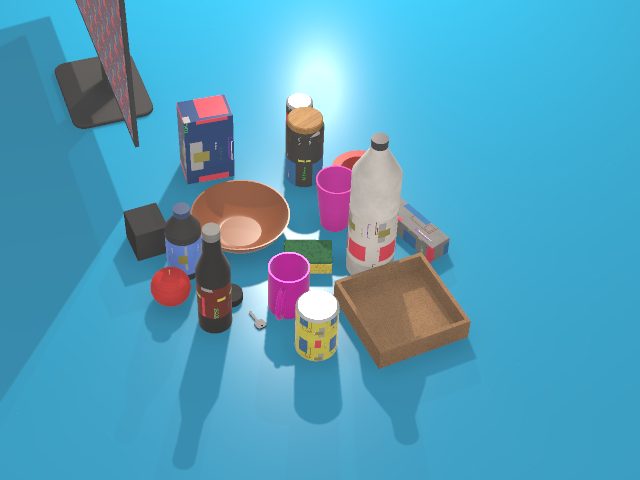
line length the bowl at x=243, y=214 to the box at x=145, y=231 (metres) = 0.21
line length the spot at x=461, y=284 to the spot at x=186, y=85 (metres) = 0.78
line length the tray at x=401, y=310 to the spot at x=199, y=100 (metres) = 0.57
